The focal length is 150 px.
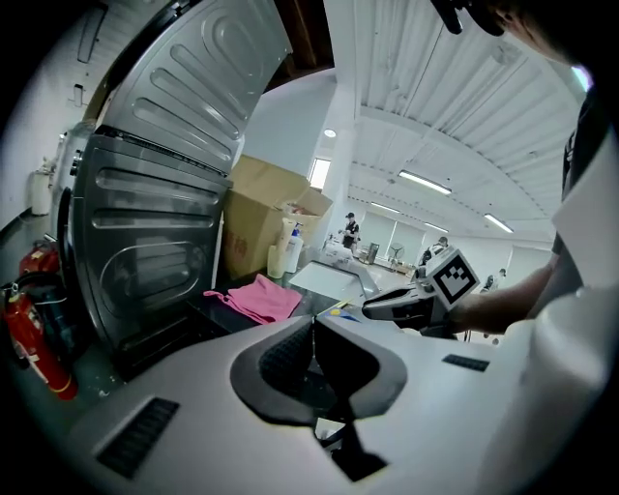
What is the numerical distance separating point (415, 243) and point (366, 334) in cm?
571.2

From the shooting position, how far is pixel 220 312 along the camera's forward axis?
9.59 inches

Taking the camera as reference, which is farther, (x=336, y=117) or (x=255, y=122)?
(x=336, y=117)

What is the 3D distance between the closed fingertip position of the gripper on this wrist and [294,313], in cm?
23.8

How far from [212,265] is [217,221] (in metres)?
0.200

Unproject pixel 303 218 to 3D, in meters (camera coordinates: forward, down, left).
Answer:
(0.726, -0.133, 0.031)

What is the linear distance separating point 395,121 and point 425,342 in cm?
249.1

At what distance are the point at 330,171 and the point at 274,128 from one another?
1.009 m

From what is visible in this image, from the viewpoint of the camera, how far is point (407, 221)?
4.469 m

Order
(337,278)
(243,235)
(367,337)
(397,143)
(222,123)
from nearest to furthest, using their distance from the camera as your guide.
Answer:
1. (367,337)
2. (222,123)
3. (243,235)
4. (337,278)
5. (397,143)

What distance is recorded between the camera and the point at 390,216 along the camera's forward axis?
181.80 inches

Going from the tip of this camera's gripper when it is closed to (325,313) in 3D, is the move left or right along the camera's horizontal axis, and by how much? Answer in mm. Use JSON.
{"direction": "right", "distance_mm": 29}

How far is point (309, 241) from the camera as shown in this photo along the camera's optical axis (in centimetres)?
106.0

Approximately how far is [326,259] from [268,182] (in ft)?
2.055

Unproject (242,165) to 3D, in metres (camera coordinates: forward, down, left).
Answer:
(0.672, -0.419, 0.351)

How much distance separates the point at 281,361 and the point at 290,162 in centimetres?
147.2

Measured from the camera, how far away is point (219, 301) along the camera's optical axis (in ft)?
0.891

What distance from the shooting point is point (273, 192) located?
60.7cm

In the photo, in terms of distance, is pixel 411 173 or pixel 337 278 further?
pixel 411 173

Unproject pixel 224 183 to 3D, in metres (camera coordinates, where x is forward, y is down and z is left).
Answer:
(0.511, -0.249, 0.337)

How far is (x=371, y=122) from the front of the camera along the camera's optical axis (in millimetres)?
1599

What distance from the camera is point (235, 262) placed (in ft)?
2.192

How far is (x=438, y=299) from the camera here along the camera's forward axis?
16.8 cm

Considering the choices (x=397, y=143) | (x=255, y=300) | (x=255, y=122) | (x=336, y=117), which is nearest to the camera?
(x=255, y=300)

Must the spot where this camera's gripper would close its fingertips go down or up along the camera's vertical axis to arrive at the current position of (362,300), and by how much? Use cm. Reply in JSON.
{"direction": "down", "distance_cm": 14.9}

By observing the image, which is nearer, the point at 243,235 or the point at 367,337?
the point at 367,337

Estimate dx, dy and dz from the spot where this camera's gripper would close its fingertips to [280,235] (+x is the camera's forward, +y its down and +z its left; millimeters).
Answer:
(325, -84, 93)
